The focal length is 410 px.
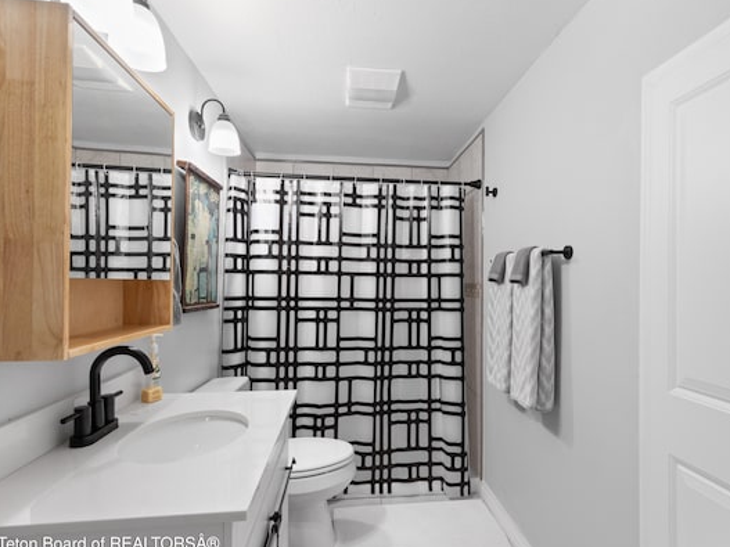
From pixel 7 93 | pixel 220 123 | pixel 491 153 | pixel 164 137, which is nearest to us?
pixel 7 93

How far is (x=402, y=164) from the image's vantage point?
324cm

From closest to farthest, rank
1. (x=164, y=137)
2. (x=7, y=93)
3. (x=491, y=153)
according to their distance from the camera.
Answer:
(x=7, y=93) < (x=164, y=137) < (x=491, y=153)

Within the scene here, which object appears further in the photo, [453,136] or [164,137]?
[453,136]

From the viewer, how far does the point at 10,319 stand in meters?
0.89

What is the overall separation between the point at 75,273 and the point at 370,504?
2.16 metres

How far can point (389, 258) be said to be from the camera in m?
2.59

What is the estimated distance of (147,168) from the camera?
133 centimetres

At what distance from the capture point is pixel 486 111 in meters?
2.36

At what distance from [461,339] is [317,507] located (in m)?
1.26

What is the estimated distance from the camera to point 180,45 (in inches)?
71.2

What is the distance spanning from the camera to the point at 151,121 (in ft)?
4.44

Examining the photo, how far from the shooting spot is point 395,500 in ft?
8.30

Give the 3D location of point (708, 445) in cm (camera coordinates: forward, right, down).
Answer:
(90, 79, 40)

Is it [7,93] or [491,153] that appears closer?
[7,93]

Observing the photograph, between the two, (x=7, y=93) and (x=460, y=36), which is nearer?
(x=7, y=93)

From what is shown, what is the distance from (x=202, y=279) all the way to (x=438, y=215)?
4.77 ft

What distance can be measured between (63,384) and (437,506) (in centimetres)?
208

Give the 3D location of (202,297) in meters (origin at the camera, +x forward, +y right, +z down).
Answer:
(2.09, -0.81, 0.12)

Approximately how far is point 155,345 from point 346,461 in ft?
3.36

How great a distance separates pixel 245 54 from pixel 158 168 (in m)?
0.80

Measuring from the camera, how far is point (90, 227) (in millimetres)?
1058

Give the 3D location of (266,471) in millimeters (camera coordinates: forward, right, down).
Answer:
(1004, -237, 483)
